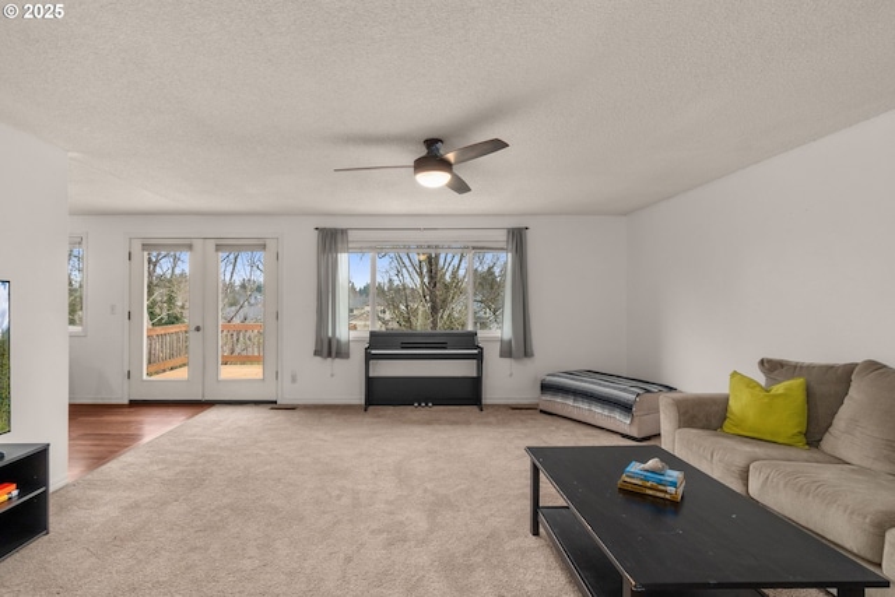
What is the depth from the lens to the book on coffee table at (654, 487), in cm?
197.2
